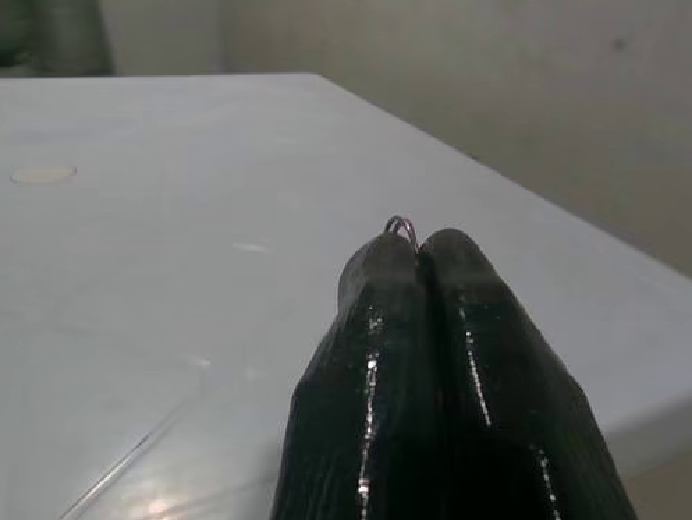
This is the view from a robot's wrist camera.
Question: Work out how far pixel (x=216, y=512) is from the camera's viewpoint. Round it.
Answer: 21 cm

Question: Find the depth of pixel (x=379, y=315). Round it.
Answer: 7 cm

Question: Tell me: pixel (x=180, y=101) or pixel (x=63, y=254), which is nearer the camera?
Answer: Pixel (x=63, y=254)

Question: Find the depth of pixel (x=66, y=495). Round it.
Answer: 21 cm

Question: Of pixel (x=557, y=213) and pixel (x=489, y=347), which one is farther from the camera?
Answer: Pixel (x=557, y=213)

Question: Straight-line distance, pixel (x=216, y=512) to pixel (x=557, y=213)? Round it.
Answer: 35 cm

